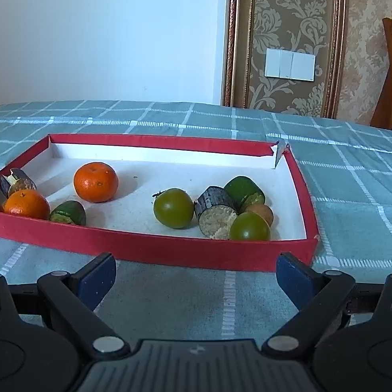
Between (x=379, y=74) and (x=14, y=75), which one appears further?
(x=379, y=74)

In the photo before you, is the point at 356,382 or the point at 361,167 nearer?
the point at 356,382

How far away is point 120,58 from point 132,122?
430 mm

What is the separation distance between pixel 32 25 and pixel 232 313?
3.124ft

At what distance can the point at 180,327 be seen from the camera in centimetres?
17.6

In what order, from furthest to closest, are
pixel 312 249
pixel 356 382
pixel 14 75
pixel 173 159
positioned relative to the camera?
pixel 14 75
pixel 173 159
pixel 312 249
pixel 356 382

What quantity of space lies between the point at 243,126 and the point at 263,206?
1.008ft

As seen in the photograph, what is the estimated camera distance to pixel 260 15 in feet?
2.397

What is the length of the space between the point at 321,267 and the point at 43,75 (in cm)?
92.4

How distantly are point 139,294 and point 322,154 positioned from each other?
1.186ft

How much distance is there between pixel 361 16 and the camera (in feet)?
2.635

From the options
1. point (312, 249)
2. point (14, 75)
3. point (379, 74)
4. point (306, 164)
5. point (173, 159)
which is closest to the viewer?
point (312, 249)

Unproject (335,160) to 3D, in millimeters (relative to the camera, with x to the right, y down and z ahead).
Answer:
(213, -53, 417)

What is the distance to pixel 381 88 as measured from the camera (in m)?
0.955

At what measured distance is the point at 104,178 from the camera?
277 millimetres

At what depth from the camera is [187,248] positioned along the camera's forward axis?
0.678 feet

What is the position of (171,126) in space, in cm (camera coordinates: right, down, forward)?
(-4.3, -12.1, 50.7)

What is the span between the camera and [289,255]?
0.127m

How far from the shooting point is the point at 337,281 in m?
0.085

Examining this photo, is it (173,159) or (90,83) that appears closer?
(173,159)

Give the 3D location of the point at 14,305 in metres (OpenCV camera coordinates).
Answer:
(-0.048, 0.030, 0.065)

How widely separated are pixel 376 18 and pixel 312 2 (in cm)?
33.2

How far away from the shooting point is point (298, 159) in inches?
16.21
